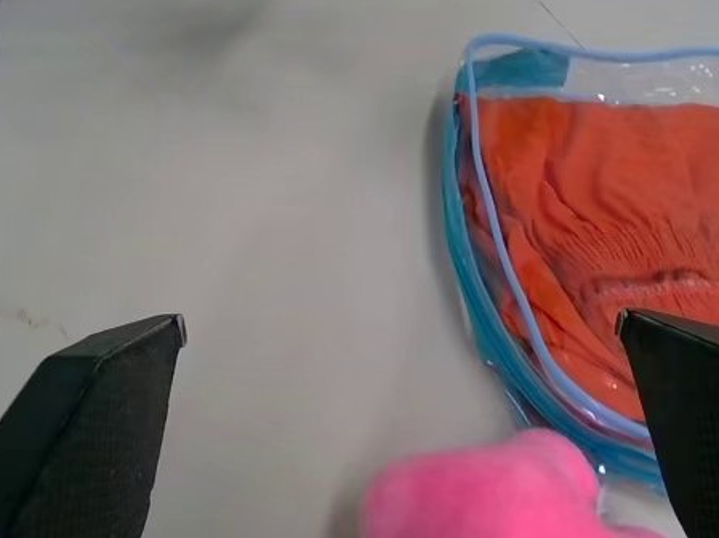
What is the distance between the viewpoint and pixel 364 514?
17.7cm

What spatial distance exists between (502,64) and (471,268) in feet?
0.48

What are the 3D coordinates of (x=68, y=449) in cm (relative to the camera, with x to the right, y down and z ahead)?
(-2.9, 1.8, 6.4)

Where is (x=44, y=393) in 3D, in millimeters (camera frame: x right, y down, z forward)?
(-34, 14, 69)

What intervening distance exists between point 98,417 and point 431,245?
0.24 metres

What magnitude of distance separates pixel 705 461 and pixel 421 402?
6.62 inches

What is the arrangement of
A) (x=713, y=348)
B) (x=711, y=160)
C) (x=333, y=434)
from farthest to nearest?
(x=711, y=160) → (x=333, y=434) → (x=713, y=348)

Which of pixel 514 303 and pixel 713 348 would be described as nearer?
pixel 713 348

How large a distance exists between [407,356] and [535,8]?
335 mm

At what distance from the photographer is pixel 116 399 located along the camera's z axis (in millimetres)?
76

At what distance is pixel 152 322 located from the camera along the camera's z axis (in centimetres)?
9.8

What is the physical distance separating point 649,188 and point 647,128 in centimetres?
4.5

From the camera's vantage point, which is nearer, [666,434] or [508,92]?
[666,434]

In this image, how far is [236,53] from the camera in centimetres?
38.1

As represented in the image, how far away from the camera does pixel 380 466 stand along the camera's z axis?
222 mm

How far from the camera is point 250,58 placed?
381 millimetres

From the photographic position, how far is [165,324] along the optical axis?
0.10 m

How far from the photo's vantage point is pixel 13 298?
0.26 meters

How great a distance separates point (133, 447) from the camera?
81 millimetres

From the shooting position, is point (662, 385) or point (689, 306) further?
point (689, 306)

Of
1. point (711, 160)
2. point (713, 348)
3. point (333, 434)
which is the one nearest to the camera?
point (713, 348)

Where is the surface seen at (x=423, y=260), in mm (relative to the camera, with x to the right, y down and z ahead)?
(29, -4, 290)
